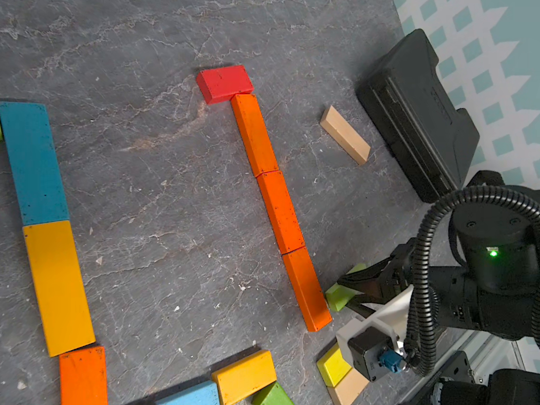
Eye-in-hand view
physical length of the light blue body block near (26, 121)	8.9 centimeters
